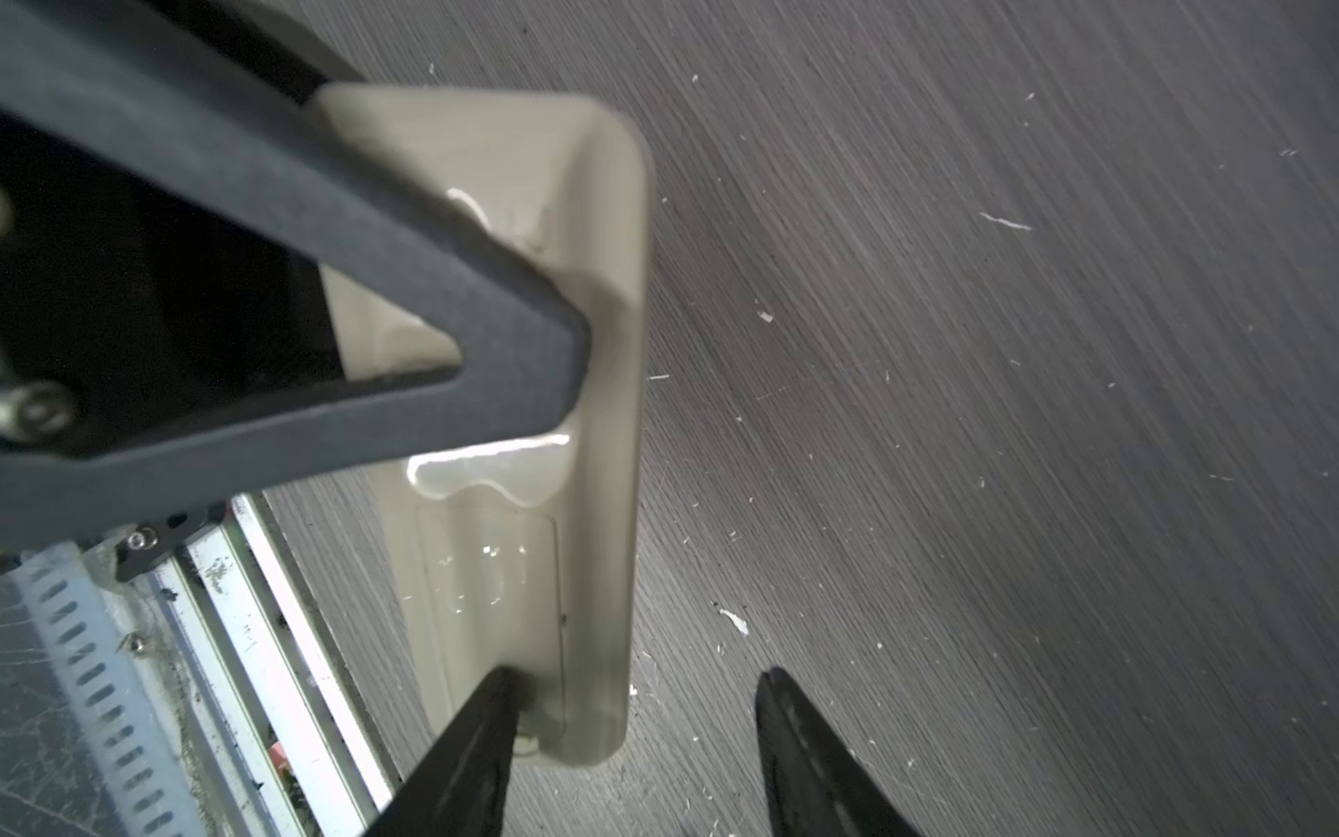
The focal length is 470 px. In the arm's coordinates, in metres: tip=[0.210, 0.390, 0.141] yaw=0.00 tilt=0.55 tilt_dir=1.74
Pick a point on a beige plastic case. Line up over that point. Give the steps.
Beige plastic case: at (509, 521)
Where the gripper would land: (634, 686)
Error right in the picture ≈ -0.019 m
Error up in the picture ≈ 0.034 m
Picture right, in the arm's axes = (cos(yaw), sin(yaw)) = (cos(0.00), sin(0.00)) = (1.000, 0.000)
Picture up, in the arm's axes = (-sin(yaw), cos(yaw)) = (0.000, 1.000)
Move = error right · picture right + error up · picture up = -0.019 · (1.000, 0.000) + 0.034 · (0.000, 1.000) = (-0.019, 0.034) m
New position = tip + move = (0.210, 0.390) + (-0.019, 0.034) = (0.191, 0.424) m
Distance to move = √((-0.019)² + 0.034²) = 0.039 m
Lined up already (within 0.02 m)? 0.039 ≥ 0.02, so no
